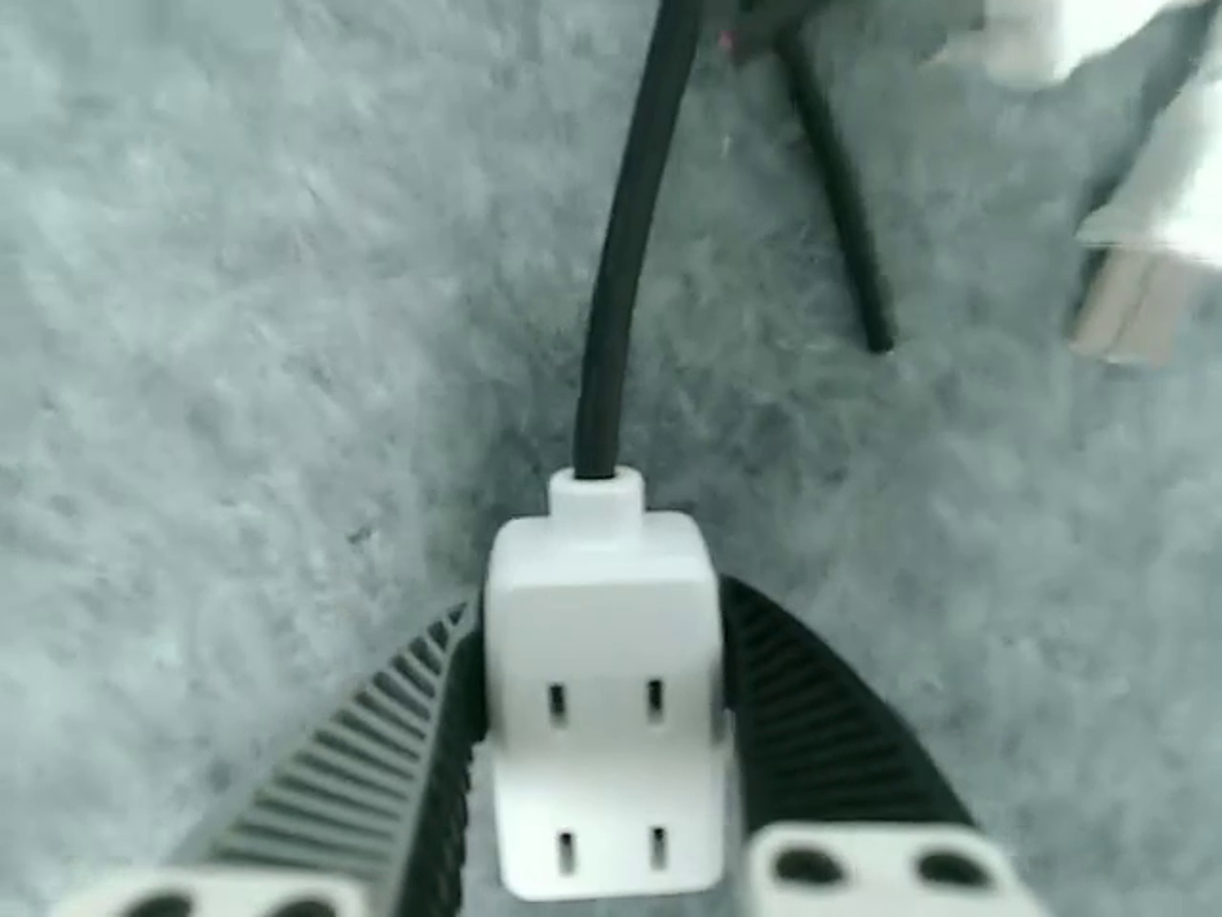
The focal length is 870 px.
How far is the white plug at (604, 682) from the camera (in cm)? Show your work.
Real size: about 2.7 cm
Opposite edges: (488, 689), (720, 676)
Apparent size = sqrt((720 - 488)^2 + (689 - 676)^2) = 232 px
Distance = focal length * real size / apparent size = 870 * 2.7 / 232 = 10.1 cm
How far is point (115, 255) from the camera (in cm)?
10.9
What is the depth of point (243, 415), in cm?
11.4
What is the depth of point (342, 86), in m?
0.106
